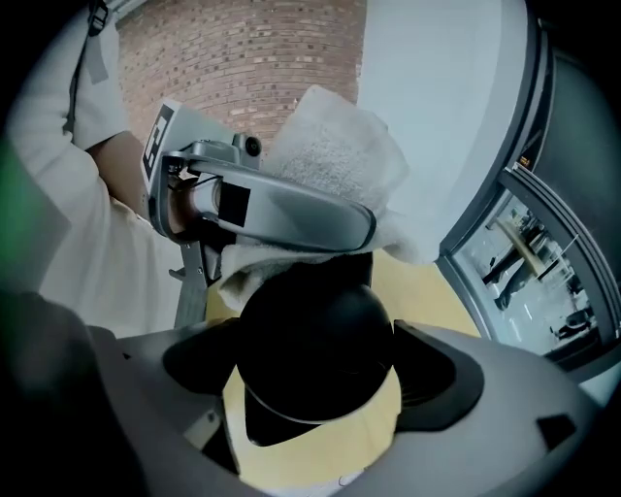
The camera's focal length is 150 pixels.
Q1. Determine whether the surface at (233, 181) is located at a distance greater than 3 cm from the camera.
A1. Yes.

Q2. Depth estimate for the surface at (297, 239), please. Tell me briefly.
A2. It's about 8.2 cm away.

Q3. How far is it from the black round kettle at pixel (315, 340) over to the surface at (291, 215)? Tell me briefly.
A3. The distance is about 6.5 cm.

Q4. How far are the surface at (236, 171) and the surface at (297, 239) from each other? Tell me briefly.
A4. Estimated: 5.3 cm.

